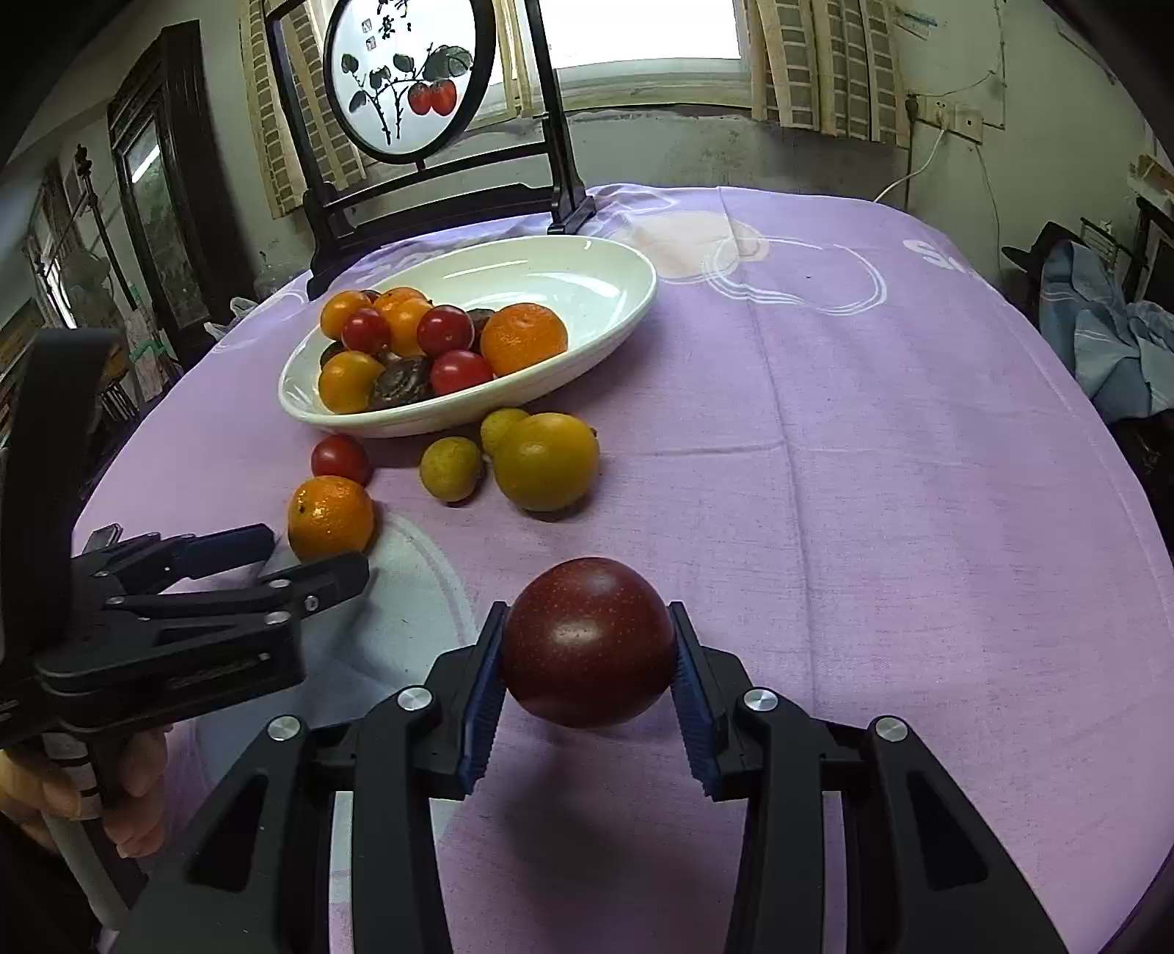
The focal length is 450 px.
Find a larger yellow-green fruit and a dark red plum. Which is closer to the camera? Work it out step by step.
Larger yellow-green fruit: at (546, 460), depth ≈ 16.0 cm
Dark red plum: at (589, 641), depth ≈ 9.0 cm
Comparison: 9.0 < 16.0
Closer to the camera: dark red plum
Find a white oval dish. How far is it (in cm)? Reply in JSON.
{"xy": [587, 323], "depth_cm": 26.6}
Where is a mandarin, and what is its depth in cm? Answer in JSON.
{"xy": [330, 516], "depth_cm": 16.0}
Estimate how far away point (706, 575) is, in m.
0.15
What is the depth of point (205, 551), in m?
0.15
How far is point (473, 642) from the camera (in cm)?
14.7
